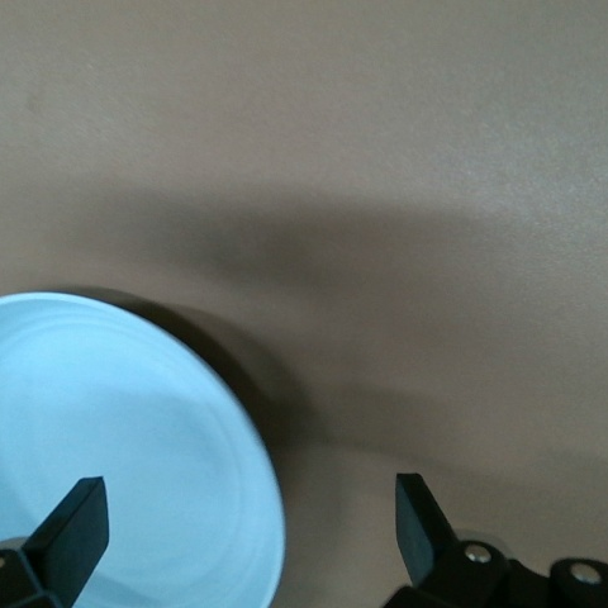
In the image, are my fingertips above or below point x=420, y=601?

above

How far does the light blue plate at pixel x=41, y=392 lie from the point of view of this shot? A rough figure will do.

251 mm

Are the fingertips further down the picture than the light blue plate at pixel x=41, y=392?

yes

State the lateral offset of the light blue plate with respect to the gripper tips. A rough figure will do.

114 mm left

